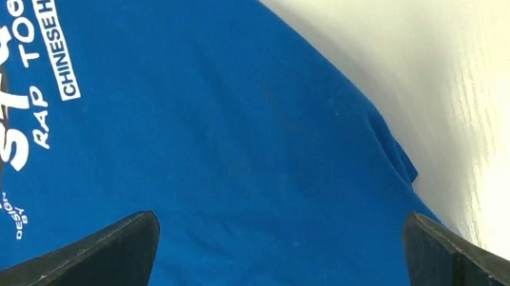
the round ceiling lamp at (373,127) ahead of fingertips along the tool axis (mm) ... No round ceiling lamp visible.
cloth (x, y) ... (253,215)
